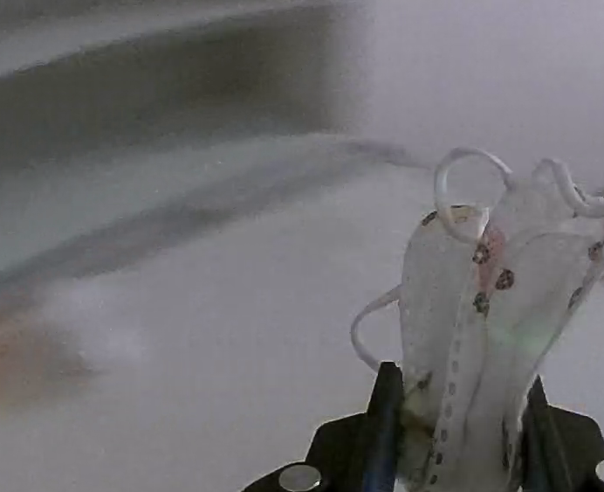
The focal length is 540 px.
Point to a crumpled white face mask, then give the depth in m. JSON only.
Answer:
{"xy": [498, 321], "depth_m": 0.088}

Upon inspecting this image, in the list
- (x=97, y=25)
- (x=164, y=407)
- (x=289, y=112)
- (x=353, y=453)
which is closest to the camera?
(x=353, y=453)

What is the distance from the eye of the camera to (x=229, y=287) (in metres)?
0.293

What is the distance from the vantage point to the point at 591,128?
1074mm

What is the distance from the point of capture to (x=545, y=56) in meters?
0.832

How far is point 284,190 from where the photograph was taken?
1.218ft

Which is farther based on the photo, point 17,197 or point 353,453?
point 17,197

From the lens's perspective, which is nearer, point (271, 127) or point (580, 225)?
point (580, 225)

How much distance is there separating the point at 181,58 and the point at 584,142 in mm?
975

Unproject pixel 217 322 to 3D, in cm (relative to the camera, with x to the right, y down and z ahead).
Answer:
(-4.4, 3.8, 27.2)

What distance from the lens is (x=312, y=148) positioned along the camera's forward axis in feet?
1.373

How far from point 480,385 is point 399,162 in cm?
32.8

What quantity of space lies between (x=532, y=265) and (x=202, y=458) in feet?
0.560

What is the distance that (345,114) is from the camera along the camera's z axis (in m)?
0.465

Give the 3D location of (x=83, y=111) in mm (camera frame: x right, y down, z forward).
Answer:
(-207, -120, 456)

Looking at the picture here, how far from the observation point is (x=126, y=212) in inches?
13.89

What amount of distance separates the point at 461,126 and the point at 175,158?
1.829 feet

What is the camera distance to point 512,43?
30.24 inches
